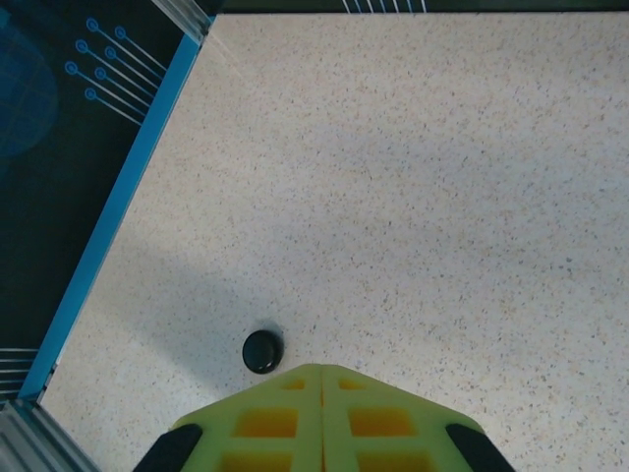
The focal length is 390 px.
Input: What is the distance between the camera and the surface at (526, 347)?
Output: The depth is 33.7 centimeters.
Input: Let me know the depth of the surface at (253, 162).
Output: It's roughly 53.4 centimeters from the lens.
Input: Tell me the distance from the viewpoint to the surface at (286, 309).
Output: 45.1 centimeters, roughly.
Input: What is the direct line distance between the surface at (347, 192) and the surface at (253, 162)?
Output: Roughly 15.5 centimeters in a straight line.
